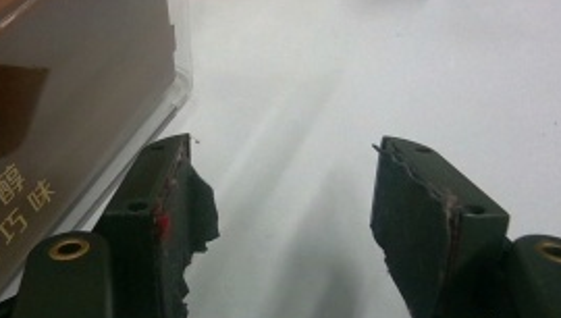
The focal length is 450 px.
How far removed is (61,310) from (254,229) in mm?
73

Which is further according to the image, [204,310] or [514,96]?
[514,96]

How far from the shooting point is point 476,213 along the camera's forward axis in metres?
0.073

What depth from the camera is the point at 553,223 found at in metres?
0.136

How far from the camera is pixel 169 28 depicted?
12.4 cm

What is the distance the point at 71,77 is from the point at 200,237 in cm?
4.5

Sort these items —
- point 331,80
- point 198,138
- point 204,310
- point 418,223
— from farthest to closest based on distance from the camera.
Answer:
point 331,80
point 198,138
point 204,310
point 418,223

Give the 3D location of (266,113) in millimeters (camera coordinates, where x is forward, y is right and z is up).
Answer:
(149, -5, 15)

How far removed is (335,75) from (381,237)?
0.081 m

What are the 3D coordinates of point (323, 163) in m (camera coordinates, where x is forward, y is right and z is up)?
(0.140, 0.013, -0.001)

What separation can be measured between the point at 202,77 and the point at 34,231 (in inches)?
3.03

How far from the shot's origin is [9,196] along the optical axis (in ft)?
0.287

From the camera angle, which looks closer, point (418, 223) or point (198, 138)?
point (418, 223)

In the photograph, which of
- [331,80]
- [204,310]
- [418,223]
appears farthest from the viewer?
[331,80]

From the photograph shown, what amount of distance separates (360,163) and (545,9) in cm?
12.0

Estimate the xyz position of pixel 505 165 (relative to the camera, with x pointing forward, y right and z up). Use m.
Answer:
(0.146, 0.070, -0.002)

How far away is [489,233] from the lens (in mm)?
72

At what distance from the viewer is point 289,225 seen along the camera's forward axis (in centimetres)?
12.6

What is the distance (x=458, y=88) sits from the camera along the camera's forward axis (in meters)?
0.164

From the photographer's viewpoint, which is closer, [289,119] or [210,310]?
[210,310]

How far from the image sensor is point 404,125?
5.97 inches

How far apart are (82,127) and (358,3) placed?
5.05 inches

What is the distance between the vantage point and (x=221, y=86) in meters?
0.153
